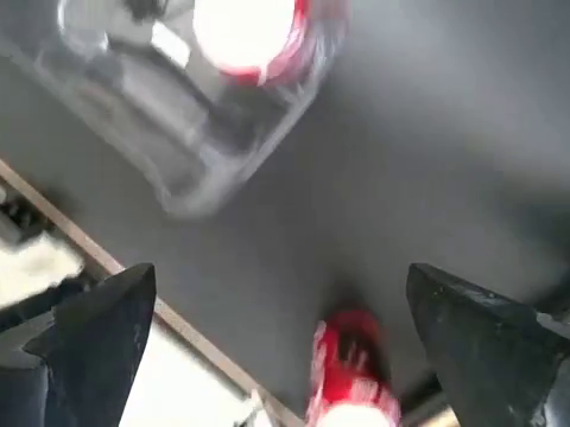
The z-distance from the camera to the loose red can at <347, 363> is 11.5 inches.
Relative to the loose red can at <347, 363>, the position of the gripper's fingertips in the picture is higher.
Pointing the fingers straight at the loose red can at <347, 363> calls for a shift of 2.7 inches to the right and 6.0 inches down.
